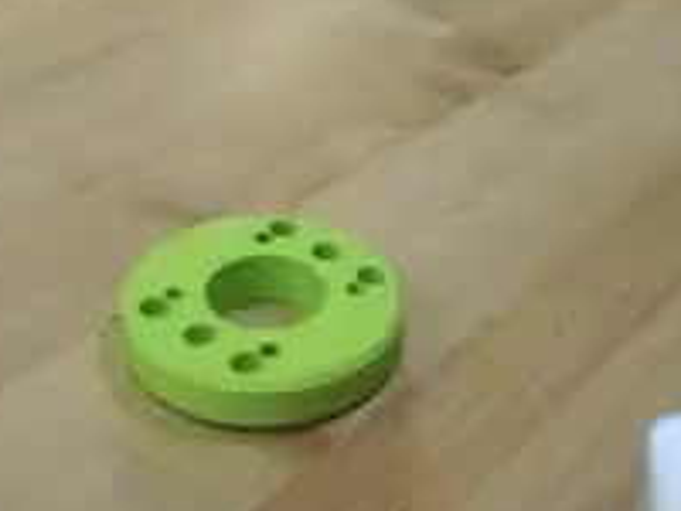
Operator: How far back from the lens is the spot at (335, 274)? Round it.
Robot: About 42 cm.
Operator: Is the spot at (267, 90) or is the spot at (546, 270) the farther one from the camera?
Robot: The spot at (267, 90).
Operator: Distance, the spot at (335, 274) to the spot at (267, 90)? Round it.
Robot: About 16 cm.
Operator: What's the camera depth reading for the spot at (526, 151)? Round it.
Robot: About 53 cm.
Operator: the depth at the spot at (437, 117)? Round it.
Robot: About 54 cm.
